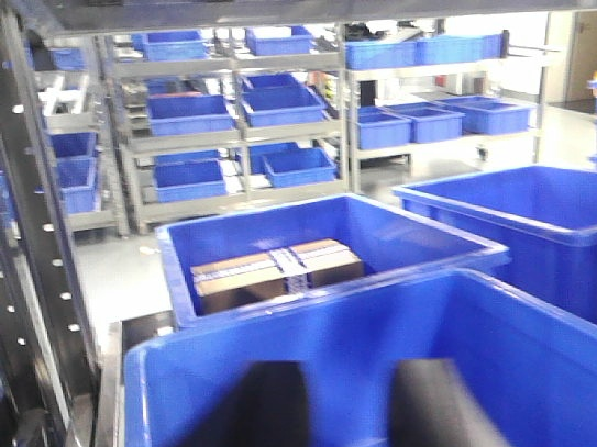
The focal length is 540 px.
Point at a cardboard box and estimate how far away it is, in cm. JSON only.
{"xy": [240, 280], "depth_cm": 77.7}
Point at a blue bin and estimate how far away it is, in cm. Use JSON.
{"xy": [557, 216], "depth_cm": 101.9}
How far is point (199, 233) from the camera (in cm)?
89.6
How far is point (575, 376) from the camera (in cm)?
38.3
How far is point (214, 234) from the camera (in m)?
0.906
